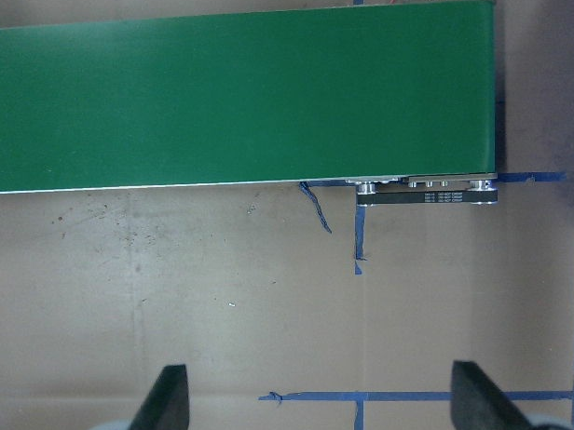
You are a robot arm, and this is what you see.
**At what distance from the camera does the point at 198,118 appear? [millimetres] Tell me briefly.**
Approximately 394 millimeters.

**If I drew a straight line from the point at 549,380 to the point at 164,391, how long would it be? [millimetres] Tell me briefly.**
Around 493 millimeters.

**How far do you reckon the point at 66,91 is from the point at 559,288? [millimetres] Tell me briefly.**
roughly 536 millimeters

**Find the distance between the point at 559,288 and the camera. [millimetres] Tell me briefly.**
Depth: 466 millimeters.

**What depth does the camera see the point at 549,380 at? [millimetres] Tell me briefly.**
474 millimeters from the camera.

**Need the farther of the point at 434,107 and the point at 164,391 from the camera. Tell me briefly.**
That's the point at 434,107.

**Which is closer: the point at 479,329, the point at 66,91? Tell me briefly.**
That would be the point at 66,91.

